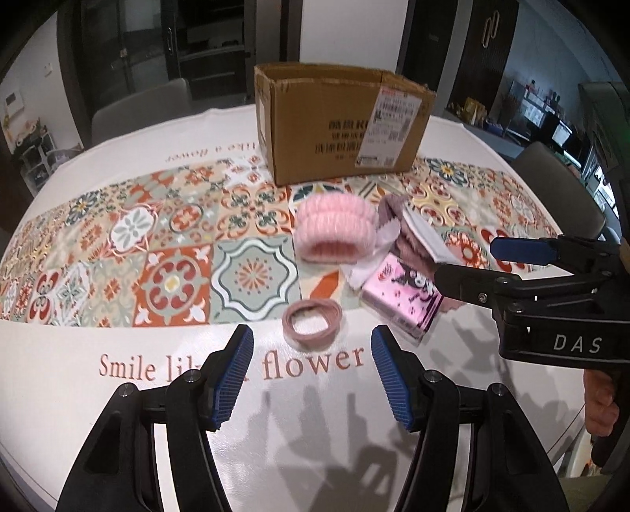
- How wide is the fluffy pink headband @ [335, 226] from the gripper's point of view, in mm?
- 75 mm
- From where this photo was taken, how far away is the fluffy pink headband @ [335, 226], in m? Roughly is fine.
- 0.21 m
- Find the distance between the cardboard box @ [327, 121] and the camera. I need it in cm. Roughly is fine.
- 25 cm
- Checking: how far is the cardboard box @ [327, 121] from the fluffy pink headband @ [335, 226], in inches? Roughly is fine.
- 6 in
